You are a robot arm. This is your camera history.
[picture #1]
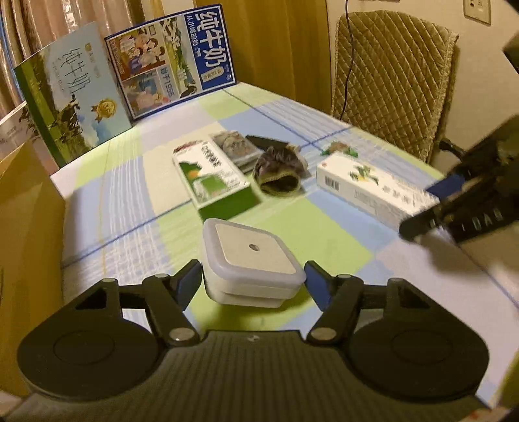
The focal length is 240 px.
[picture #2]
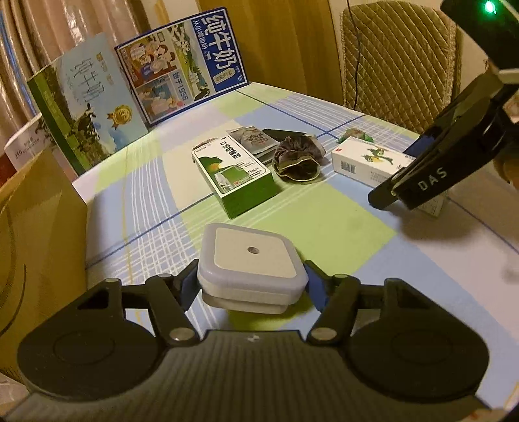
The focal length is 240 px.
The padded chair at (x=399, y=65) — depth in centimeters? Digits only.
53.9
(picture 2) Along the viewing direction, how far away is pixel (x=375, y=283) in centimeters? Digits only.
15.3
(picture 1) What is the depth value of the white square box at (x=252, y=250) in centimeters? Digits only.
14.5
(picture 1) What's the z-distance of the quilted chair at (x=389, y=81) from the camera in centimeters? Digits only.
58.3
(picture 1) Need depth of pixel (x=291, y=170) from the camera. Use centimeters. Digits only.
23.3
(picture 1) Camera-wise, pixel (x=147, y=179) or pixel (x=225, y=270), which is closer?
pixel (x=225, y=270)
